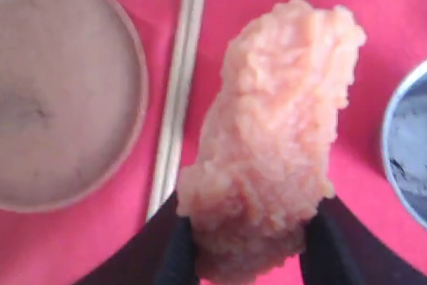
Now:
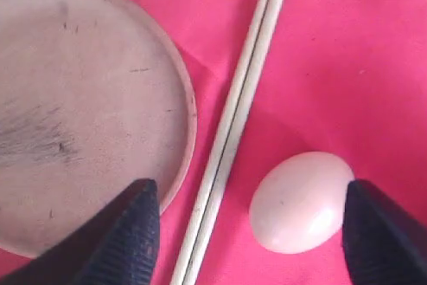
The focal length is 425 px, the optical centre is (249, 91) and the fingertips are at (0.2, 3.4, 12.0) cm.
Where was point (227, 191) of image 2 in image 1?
[185, 133]
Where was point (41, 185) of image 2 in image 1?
[26, 149]
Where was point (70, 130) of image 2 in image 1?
[45, 96]
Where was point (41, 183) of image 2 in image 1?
[26, 147]
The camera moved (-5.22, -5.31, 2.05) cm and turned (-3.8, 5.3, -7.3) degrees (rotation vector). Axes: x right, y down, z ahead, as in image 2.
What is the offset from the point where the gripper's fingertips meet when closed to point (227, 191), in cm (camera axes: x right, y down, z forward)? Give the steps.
Same point in image 1: (185, 133)
Lens distortion: small
With the camera's turn undone = (185, 133) rotated by (3.8, -5.3, 7.3) degrees = (141, 94)
Disparity in y = 94 - 191 = -97 px
Pixels from centre = 94 - 91 = 3 px
Depth = (focal length · move down - pixels from centre · move ahead) / disparity = (425 · (-5.31) - 3 · 2.05) / (-97) = (-2256.75 - 6.15) / (-97) = -2262.9 / (-97) = 23.3 cm
Right of the camera = (x - centre x) · depth / focal length = (227 - 249) · 23.3 / 425 = -1.2 cm
Down from the camera = (y - centre y) · depth / focal length = (191 - 91) · 23.3 / 425 = 5.5 cm
Offset = (right, down, depth) - fingertips = (-1.2, 5.5, 23.3) - (0.2, 3.4, 12.0) = (-1.4, 2.1, 11.3) cm
Would the fingertips close on that exact spot? no
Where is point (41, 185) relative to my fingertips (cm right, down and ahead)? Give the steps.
Same point in image 1: (26, 149)
Lens distortion: small
With the camera's turn undone = (26, 149) rotated by (3.8, -5.3, 7.3) degrees = (-30, 90)
Disparity in y = 90 - 185 = -95 px
Pixels from centre = 90 - 91 = -1 px
Depth = (focal length · move down - pixels from centre · move ahead) / disparity = (425 · (-5.31) - (-1) · 2.05) / (-95) = (-2256.75 - (-2.05)) / (-95) = -2254.7 / (-95) = 23.7 cm
Right of the camera ≈ -11.5 cm
Down from the camera ≈ 5.2 cm
Offset = (right, down, depth) - fingertips = (-11.5, 5.2, 23.7) - (0.2, 3.4, 12.0) = (-11.7, 1.8, 11.7) cm
Would the fingertips close on that exact spot? no
